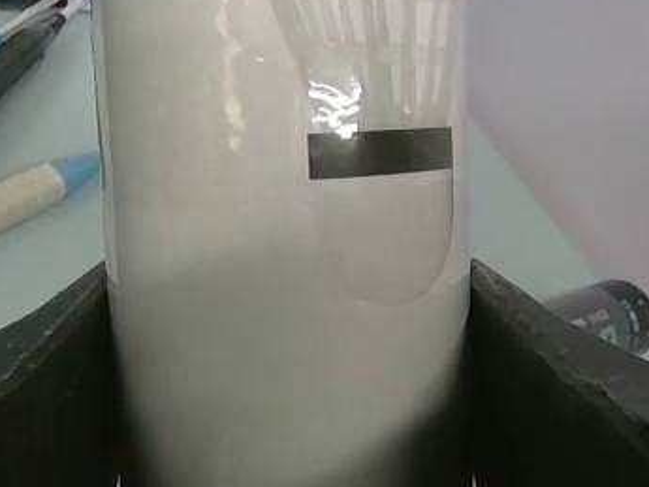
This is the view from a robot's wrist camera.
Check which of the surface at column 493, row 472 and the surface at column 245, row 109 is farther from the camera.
surface at column 493, row 472
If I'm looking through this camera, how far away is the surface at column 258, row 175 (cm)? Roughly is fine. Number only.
10
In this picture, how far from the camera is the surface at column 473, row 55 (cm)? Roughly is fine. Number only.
79
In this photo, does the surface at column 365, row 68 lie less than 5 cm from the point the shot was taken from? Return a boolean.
False
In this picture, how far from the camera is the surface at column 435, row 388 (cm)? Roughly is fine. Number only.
11
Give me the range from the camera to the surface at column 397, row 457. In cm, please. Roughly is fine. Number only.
11
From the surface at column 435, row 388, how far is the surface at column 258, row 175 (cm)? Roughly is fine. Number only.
4
